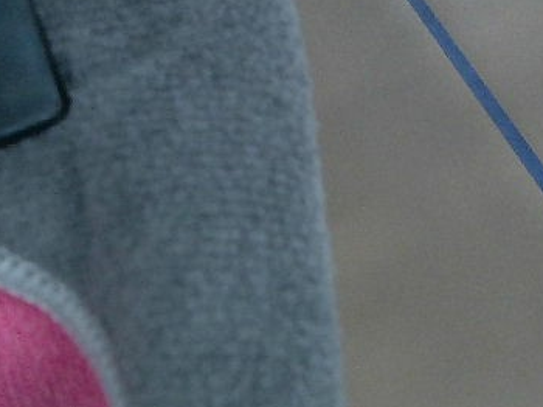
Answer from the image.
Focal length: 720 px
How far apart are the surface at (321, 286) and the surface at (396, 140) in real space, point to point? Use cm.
32.7 centimetres or so.
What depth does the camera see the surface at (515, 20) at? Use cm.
49.0 centimetres or so.
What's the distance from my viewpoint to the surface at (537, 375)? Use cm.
Estimated at 38.7 centimetres.
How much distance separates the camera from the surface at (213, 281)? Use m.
I'd estimate 0.139 metres.
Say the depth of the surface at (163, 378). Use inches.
It's roughly 5.4 inches from the lens.
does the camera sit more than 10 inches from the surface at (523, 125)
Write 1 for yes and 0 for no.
1
